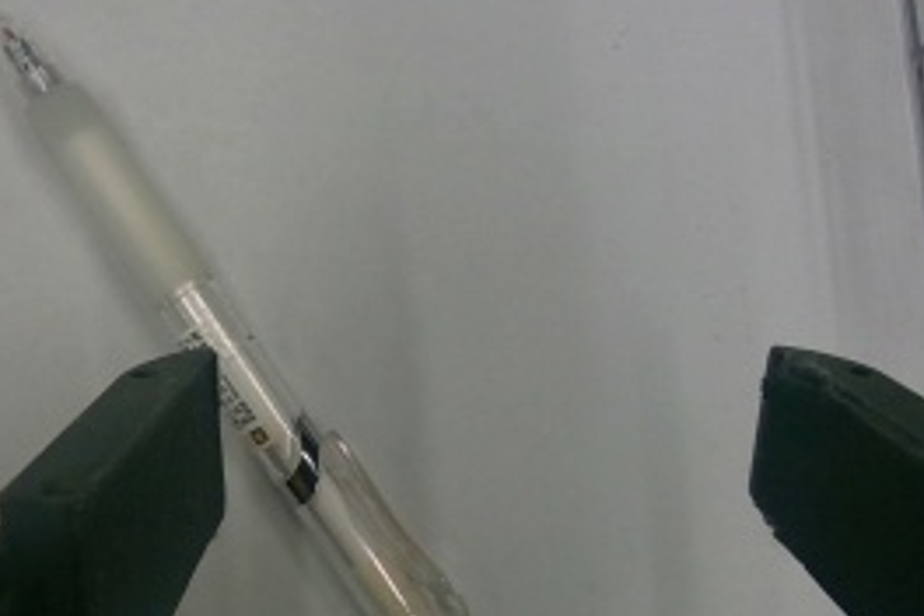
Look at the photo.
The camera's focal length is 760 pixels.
If the camera rolled a full turn around its lens axis, which side of the image would the frosted white grip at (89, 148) be on, left or right?
A. left
B. right
-> A
Which direction, right or left, would you tug the frosted white grip to get it farther from the middle of the image?
A. left
B. right
-> A
